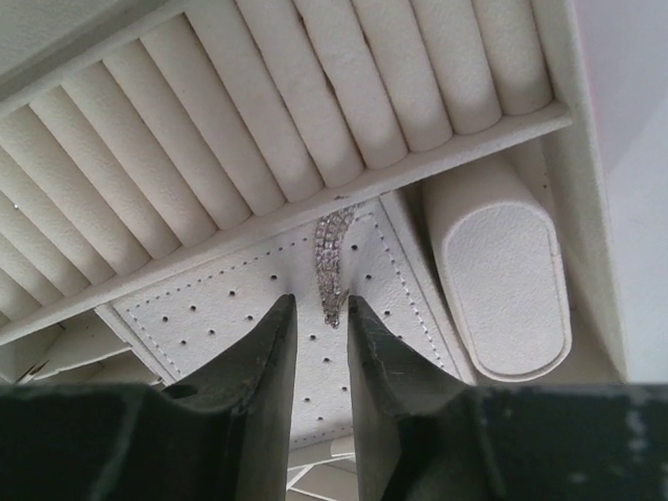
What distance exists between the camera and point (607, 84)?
17.9 cm

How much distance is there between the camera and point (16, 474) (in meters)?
0.03

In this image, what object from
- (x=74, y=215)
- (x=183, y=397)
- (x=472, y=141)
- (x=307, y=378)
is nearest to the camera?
(x=183, y=397)

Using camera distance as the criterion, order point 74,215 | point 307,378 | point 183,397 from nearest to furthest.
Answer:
point 183,397, point 74,215, point 307,378

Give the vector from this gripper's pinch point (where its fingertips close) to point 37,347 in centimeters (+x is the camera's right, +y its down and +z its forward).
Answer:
(-12.3, 2.3, 3.9)

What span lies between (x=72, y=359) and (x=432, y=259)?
0.465 feet

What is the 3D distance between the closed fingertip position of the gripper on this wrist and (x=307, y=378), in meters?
0.04

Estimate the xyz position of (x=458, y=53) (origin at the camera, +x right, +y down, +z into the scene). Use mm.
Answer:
(32, -50, 114)

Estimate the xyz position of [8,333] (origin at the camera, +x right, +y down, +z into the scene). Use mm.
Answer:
(-121, 31, 163)

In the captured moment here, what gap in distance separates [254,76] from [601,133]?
5.96 inches

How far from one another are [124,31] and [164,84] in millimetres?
20

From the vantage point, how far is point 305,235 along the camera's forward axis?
0.455 ft

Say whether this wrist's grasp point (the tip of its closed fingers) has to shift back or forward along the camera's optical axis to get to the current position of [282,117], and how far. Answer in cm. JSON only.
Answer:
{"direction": "back", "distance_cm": 2.3}

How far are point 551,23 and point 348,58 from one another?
0.05m

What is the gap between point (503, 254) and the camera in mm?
126

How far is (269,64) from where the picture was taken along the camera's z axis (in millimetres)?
118

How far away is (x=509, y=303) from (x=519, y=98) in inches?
2.30

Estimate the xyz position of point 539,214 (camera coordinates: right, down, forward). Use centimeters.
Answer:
(5.4, -0.9, 11.8)

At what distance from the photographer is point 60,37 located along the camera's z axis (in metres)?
0.10

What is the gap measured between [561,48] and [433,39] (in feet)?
0.10

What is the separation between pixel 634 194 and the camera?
205 millimetres

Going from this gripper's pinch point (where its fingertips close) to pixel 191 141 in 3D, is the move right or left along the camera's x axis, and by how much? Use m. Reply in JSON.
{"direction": "left", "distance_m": 0.038}

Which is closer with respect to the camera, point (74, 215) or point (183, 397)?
point (183, 397)

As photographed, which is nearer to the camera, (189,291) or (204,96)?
(204,96)

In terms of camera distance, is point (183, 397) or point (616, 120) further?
point (616, 120)

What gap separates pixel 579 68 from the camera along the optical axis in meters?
0.10

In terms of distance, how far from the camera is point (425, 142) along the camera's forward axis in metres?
0.13
